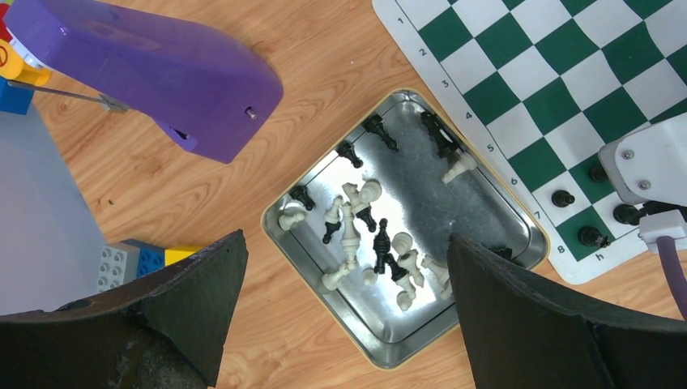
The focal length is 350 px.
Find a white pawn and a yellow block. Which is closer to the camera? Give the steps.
White pawn: at (287, 219), depth ≈ 35.0 cm
Yellow block: at (18, 72), depth ≈ 39.4 cm
Depths: 35.0 < 39.4
Closer: white pawn
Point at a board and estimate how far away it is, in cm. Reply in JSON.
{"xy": [554, 74], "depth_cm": 30.7}
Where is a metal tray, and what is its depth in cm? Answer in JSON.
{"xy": [430, 208], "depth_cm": 33.5}
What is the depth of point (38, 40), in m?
0.18
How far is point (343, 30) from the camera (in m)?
0.34
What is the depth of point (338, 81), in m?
0.35
